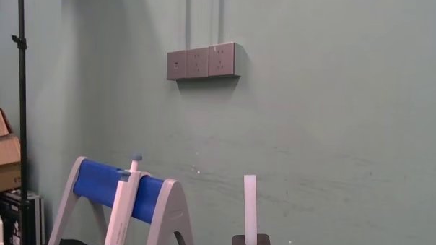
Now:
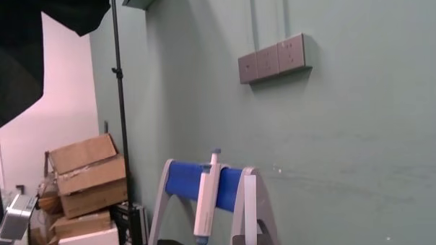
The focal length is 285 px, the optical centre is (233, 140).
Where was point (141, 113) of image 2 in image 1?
[47, 90]
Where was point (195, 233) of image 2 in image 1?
[107, 243]
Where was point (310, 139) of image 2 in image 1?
[231, 145]
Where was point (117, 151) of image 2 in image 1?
[10, 130]
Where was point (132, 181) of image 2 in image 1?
[28, 165]
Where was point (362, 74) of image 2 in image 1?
[284, 91]
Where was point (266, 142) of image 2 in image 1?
[187, 142]
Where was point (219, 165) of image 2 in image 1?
[139, 172]
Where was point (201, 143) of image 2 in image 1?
[117, 134]
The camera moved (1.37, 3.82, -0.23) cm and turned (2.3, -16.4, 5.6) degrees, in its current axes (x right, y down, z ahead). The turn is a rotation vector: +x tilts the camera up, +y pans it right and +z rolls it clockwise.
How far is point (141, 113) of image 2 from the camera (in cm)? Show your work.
Match in image 1: (47, 90)
Lens distortion: small
Corrected for the turn = (47, 90) rotated by (-2.3, 16.4, -5.6) degrees = (145, 120)
Disparity in y = 120 - 113 = 7 px, too small to triangulate
Estimated depth ~ 167.9 cm
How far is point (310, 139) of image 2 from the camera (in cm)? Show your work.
Match in image 1: (231, 145)
Lens distortion: small
Corrected for the turn = (231, 145) rotated by (-2.3, 16.4, -5.6) degrees = (316, 153)
Disparity in y = 153 - 139 = 14 px
Pixels from centre = 153 - 140 = 13 px
Depth = (focal length * move down - pixels from centre * move ahead) / disparity = (285 * 3.82 - 13 * (-0.23)) / 14 = (1088.7 - (-2.99)) / 14 = 1091.69 / 14 = 78.0 cm
